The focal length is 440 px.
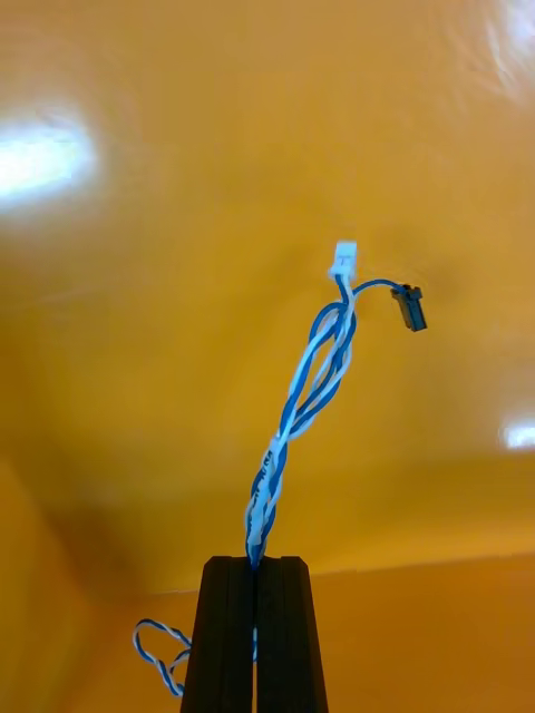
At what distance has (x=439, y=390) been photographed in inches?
5.36

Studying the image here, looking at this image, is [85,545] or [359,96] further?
[85,545]

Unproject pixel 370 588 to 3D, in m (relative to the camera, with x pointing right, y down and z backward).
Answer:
(0.043, 0.089, -0.167)

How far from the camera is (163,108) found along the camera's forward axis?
110 mm

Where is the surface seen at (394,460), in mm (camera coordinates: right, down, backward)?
(46, 35, -149)

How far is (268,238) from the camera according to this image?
0.12 metres

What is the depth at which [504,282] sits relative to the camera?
0.12 metres

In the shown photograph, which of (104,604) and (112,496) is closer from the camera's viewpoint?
(112,496)

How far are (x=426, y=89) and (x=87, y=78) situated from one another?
0.08 metres

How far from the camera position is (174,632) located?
173 millimetres

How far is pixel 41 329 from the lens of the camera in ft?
0.46

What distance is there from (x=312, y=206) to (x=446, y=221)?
0.04 metres

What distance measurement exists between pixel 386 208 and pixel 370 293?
23 millimetres

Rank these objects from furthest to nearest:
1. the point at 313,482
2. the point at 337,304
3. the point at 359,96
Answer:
the point at 313,482 → the point at 337,304 → the point at 359,96

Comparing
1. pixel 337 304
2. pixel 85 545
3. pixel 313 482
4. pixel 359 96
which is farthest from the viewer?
pixel 85 545

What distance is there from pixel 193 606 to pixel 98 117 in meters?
0.18

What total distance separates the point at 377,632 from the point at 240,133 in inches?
6.54

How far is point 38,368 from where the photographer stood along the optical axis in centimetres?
14.7

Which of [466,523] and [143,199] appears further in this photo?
[466,523]

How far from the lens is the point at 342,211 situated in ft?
0.38

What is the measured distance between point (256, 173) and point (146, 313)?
0.172 feet

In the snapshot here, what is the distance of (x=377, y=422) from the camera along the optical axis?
0.469ft

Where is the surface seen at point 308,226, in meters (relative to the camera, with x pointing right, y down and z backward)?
(0.014, -0.035, -0.119)
